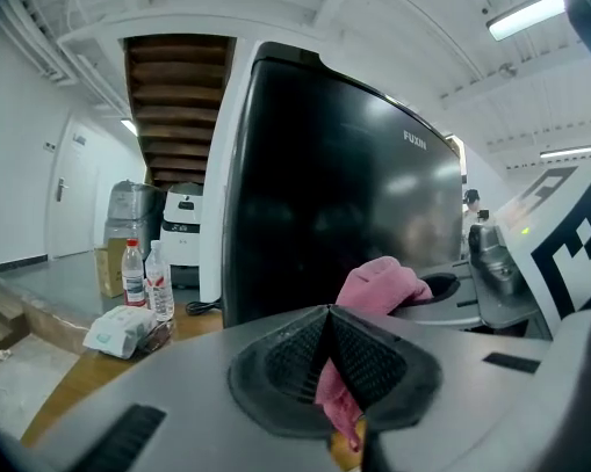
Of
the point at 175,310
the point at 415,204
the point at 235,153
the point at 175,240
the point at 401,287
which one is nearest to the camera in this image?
the point at 401,287

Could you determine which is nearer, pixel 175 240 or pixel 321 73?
pixel 321 73

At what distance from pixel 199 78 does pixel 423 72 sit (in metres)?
2.537

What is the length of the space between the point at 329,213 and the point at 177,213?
192.9cm

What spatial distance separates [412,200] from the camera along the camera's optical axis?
0.189m

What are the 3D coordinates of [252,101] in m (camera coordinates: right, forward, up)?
(-0.040, 0.123, 0.110)

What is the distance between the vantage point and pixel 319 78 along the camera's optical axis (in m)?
0.136

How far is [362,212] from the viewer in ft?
0.538

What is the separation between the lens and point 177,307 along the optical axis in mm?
513

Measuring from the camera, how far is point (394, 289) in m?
0.108

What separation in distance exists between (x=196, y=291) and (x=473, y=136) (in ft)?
14.779

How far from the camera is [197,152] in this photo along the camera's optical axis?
2.201 metres

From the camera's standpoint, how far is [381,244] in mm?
176

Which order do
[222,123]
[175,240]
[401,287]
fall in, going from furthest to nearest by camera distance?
[175,240] > [222,123] > [401,287]

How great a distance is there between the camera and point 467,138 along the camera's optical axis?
1.780m

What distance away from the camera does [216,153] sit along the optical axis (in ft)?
3.606

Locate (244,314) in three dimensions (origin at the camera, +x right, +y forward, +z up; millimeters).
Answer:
(-42, 138, -64)

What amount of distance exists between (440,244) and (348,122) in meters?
0.237

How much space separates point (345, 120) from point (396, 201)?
0.353ft

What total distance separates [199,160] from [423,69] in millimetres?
3197

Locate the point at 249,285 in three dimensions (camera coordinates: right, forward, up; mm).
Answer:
(-37, 138, -39)

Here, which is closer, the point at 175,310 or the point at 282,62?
the point at 282,62

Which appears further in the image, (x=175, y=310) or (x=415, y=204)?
(x=175, y=310)
